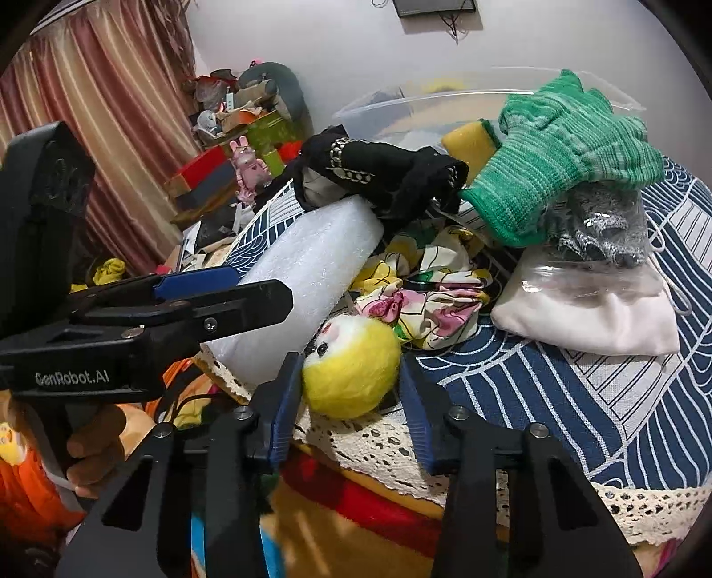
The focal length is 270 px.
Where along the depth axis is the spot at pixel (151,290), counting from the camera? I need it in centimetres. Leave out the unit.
14.1
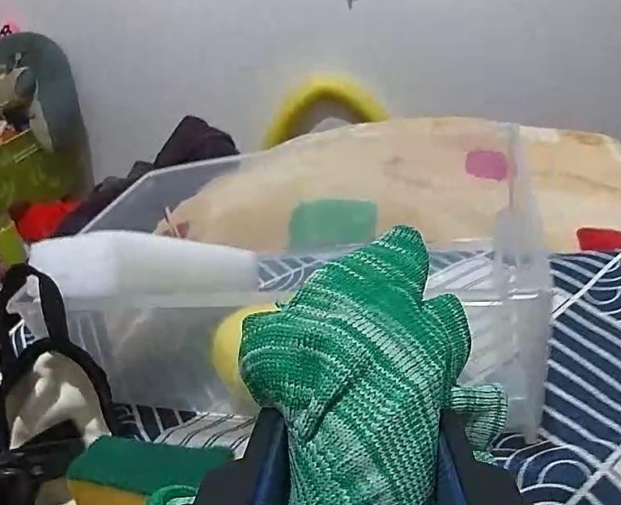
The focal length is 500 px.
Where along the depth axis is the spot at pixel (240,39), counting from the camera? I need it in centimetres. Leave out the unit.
147.7
